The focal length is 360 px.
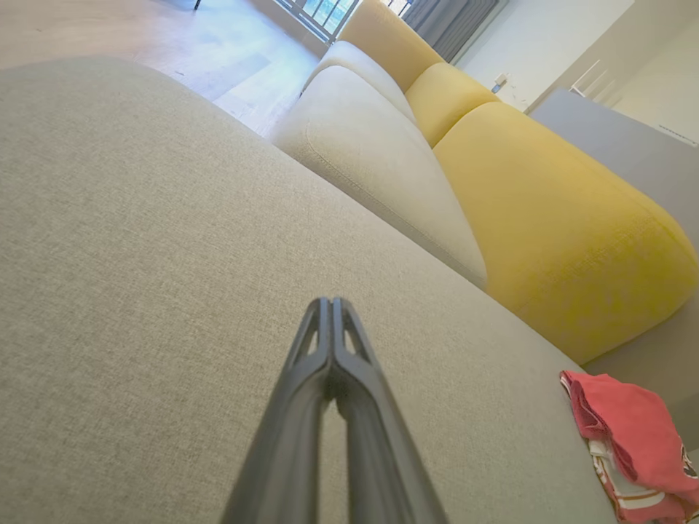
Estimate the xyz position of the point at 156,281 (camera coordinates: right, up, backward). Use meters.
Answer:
(-0.114, -0.011, -0.203)

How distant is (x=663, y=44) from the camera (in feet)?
5.482

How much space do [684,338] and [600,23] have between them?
168.1 centimetres

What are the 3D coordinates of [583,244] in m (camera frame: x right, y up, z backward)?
(0.484, 0.035, -0.757)

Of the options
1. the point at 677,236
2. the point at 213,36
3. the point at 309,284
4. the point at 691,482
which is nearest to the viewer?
the point at 309,284

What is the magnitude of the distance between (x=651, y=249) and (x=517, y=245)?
258 millimetres

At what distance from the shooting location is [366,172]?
70.8 centimetres

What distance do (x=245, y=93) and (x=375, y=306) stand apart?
1574mm

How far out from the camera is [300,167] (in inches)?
18.47

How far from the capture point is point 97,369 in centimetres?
15.7

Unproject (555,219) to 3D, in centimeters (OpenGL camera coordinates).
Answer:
(47.8, 9.8, -85.0)

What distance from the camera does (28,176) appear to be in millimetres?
197

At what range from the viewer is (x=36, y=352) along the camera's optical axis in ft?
0.477

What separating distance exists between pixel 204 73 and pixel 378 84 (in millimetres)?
834

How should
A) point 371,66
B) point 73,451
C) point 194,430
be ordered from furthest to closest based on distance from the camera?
point 371,66 → point 194,430 → point 73,451

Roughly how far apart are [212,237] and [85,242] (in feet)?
0.266

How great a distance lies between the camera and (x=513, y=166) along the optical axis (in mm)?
1112

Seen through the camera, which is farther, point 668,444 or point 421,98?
point 421,98

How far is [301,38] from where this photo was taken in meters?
3.382

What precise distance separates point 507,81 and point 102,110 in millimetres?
2444

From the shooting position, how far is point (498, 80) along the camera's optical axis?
2.274 m

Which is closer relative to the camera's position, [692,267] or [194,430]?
[194,430]

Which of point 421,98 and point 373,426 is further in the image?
point 421,98
